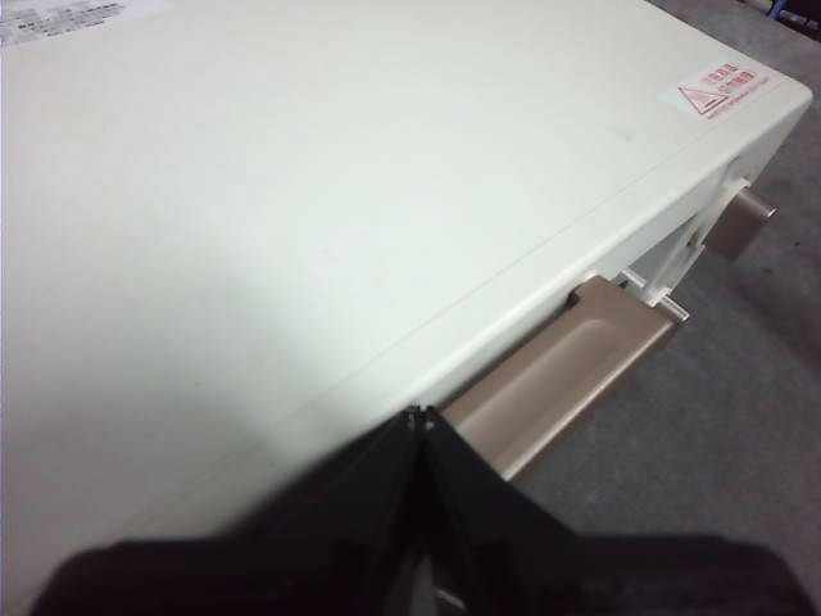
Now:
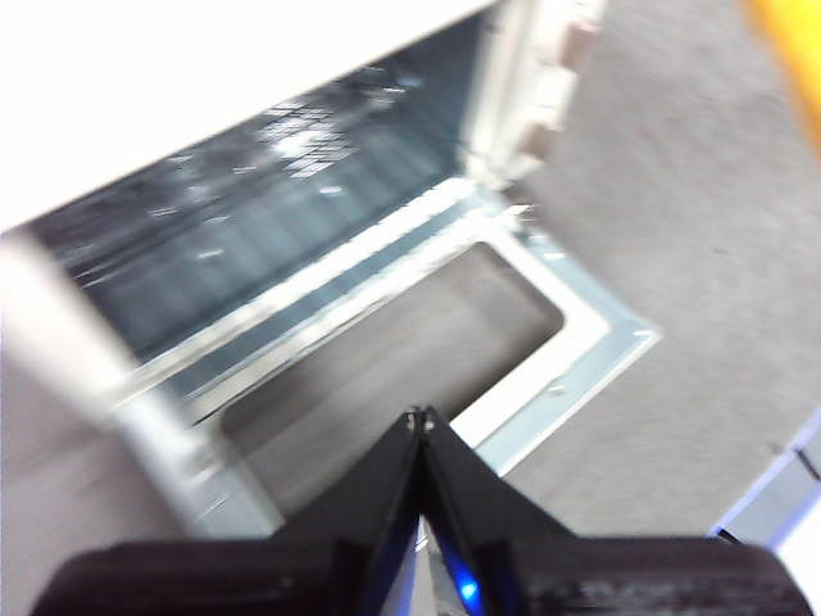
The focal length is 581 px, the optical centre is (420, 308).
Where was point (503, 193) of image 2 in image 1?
hidden
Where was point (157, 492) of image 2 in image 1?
out of view
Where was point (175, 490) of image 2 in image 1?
out of view
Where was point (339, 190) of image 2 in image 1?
hidden
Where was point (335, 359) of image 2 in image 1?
out of view
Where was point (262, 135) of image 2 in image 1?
hidden
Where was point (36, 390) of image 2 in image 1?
out of view
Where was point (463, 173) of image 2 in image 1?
hidden
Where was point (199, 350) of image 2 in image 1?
out of view
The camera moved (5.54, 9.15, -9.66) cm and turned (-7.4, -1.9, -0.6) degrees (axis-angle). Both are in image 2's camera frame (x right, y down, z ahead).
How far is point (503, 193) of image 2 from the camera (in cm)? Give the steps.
Match in image 1: hidden, so can't triangulate
Estimated depth ≈ 48.6 cm
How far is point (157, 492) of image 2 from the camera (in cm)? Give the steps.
Match in image 1: out of view, so can't triangulate
Estimated depth ≈ 34.7 cm
